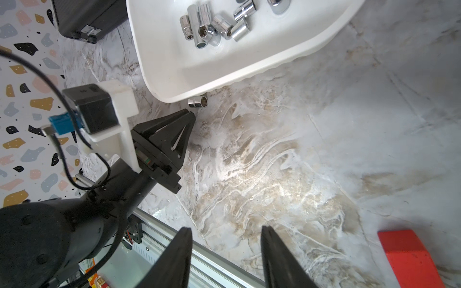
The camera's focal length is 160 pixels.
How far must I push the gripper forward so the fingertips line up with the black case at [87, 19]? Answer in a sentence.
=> Along the gripper's pointing direction, the black case at [87, 19] lies ahead of the fingertips by 0.285 m.
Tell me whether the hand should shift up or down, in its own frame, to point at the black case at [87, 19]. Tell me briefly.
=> Move up.
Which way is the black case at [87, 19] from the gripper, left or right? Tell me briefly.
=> The black case at [87, 19] lies to the gripper's left.
